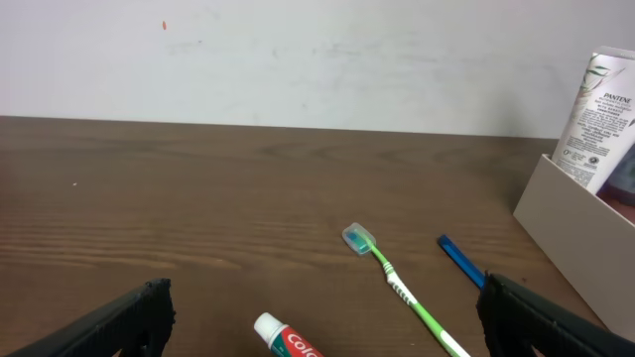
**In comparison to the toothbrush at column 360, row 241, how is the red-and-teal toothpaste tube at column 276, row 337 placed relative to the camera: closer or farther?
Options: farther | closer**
closer

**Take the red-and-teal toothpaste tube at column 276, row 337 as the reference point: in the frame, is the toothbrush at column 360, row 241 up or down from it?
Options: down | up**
up

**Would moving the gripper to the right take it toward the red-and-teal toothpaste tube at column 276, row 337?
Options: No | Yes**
No

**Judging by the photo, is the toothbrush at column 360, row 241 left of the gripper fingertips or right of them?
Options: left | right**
right

